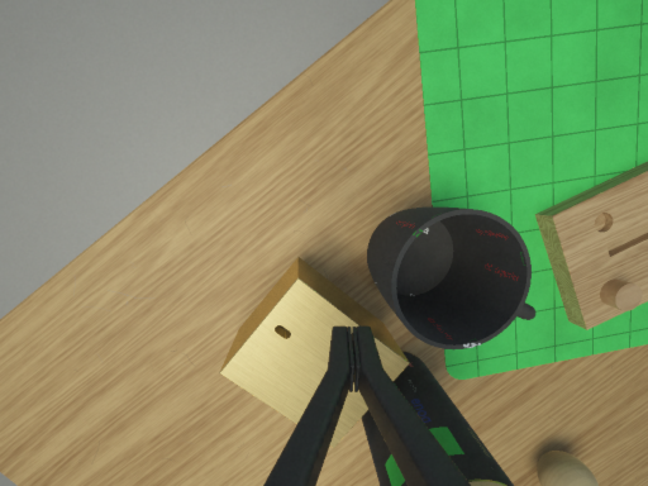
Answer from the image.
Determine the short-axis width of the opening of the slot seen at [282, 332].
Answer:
0.6cm
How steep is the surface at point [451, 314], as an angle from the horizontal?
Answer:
88 deg
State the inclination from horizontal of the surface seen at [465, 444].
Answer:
89 deg
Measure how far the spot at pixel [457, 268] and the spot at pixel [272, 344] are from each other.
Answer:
14.9cm
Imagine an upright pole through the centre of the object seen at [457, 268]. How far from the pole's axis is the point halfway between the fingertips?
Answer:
6.9cm
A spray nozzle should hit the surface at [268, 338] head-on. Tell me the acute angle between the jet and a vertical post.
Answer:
1 deg
